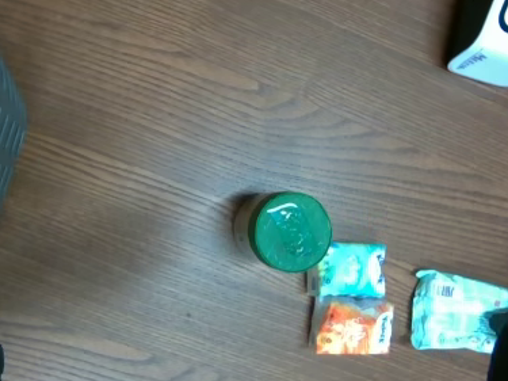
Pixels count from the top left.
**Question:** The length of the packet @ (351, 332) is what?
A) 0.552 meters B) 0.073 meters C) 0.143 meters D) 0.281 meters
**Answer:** B)

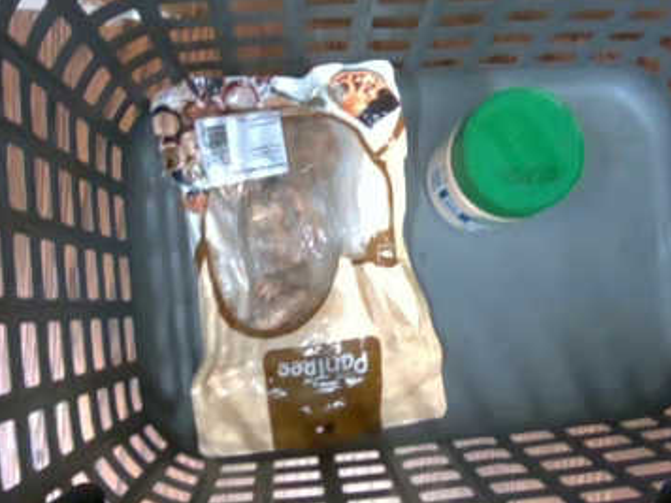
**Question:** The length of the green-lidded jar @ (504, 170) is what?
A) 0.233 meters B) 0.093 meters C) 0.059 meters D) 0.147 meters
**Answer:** B)

